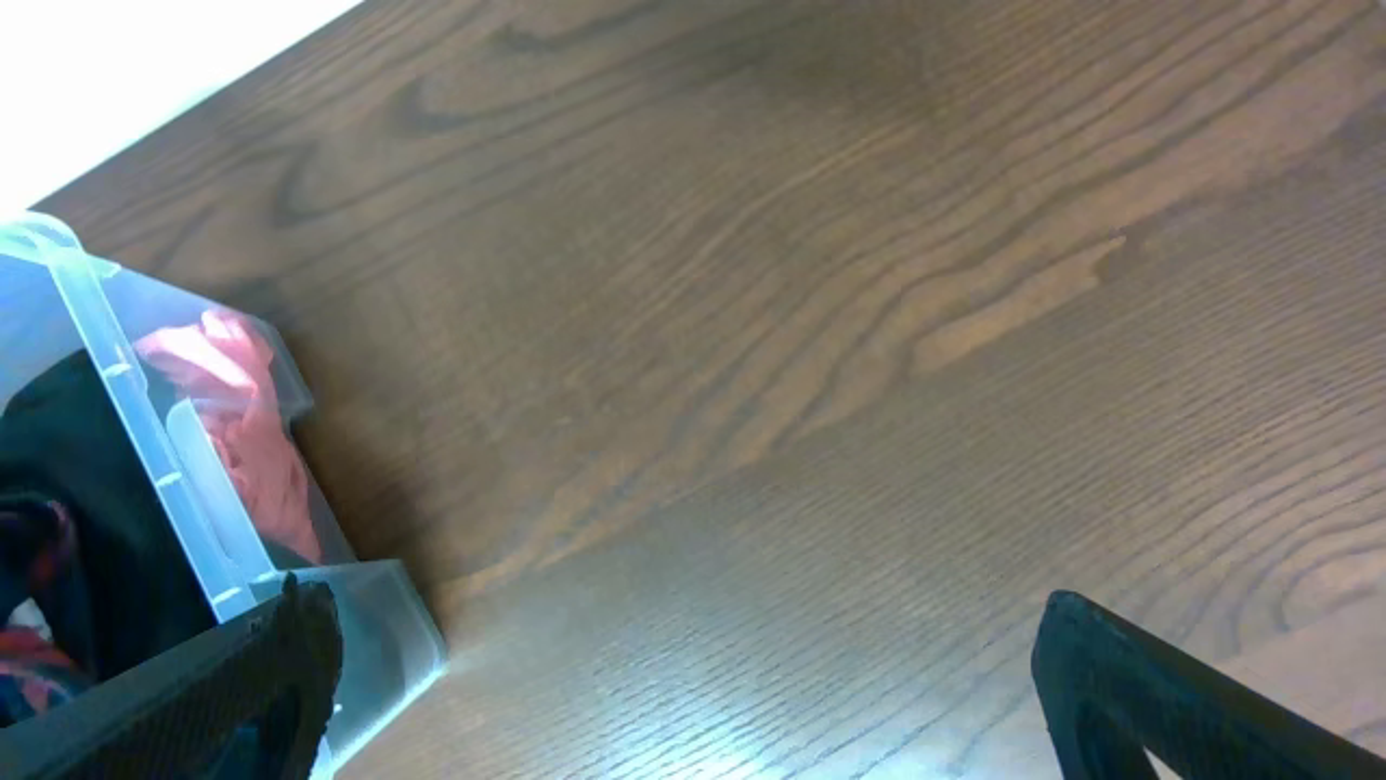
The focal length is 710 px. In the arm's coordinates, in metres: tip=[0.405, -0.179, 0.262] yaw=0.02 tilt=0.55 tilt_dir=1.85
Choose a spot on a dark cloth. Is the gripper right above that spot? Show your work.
Dark cloth: pixel (70, 462)
Going straight down, the gripper lands at: (770, 511)
Gap right in the picture ≈ -0.320 m
Gap up in the picture ≈ 0.022 m
Picture right, in the arm's axes = (cos(yaw), sin(yaw)) = (cos(0.02), sin(0.02)) = (1.000, 0.020)
Picture up, in the arm's axes = (-sin(yaw), cos(yaw)) = (-0.020, 1.000)
Move = gap right × picture right + gap up × picture up = -0.320 × (1.000, 0.020) + 0.022 × (-0.020, 1.000) = (-0.320, 0.016) m
Goal = tip + move = (0.405, -0.179) + (-0.320, 0.016) = (0.085, -0.163) m
Length of the move = √((-0.320)² + 0.016²) = 0.320 m
Lined up (within 0.02 m)? 0.320 ≥ 0.02, so no
